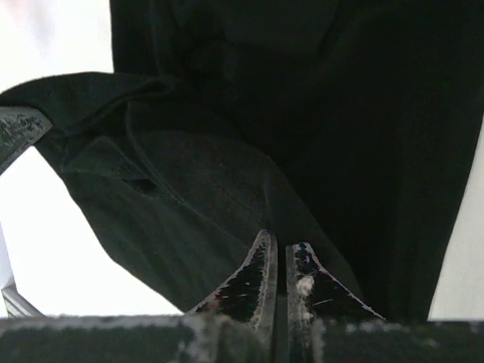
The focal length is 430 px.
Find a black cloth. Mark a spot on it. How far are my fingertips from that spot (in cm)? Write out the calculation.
Where the fingertips would meet: pixel (283, 238), depth ≈ 14.9 cm
Black cloth: pixel (283, 115), depth ≈ 23.2 cm
Ahead = object depth − fingertip depth = 23.2 − 14.9 = 8.3 cm
Right of the fingertips ≈ -0.1 cm
Down from the fingertips ≈ -5.6 cm
Total distance = √(ahead² + right² + down²) = √(8.3² + (-0.1)² + (-5.6)²) = 10.0 cm
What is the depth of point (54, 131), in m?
0.241
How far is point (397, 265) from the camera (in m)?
0.216
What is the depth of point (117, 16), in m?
0.287
